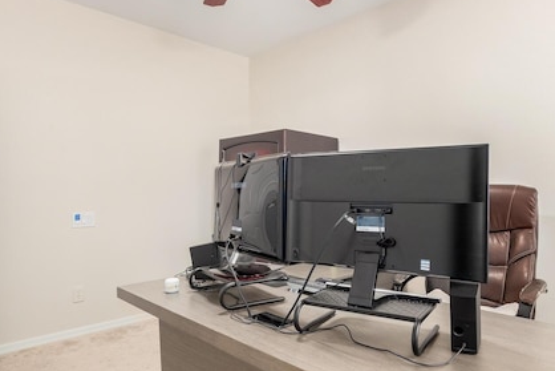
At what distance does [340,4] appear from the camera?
9.87 feet

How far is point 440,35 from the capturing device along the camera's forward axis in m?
2.62

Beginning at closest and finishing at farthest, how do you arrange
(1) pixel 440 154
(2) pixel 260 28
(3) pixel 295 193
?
(1) pixel 440 154 → (3) pixel 295 193 → (2) pixel 260 28

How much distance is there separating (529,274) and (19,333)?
11.2 feet

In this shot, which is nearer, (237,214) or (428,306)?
(428,306)

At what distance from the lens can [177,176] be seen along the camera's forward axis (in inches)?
147

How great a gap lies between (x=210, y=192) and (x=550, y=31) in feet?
10.2

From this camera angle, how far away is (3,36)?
9.57 ft

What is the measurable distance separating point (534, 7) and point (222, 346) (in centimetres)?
256

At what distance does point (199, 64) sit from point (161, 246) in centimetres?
184

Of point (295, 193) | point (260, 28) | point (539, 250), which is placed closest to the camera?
point (295, 193)

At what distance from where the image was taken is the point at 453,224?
36.1 inches

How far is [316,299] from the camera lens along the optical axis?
116cm

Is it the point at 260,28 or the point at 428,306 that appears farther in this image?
the point at 260,28

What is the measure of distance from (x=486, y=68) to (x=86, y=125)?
10.1ft

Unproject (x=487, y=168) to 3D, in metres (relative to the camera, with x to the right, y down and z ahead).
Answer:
(0.52, -0.04, 0.87)

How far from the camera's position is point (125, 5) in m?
3.19

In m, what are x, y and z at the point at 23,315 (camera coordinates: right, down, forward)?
(-1.86, 0.96, 2.94)

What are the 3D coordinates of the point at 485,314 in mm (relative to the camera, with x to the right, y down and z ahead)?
(718, 444, 1219)

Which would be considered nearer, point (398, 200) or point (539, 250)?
point (398, 200)

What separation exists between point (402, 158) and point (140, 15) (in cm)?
310

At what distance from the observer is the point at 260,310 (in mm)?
1301

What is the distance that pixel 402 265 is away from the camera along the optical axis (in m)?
1.00
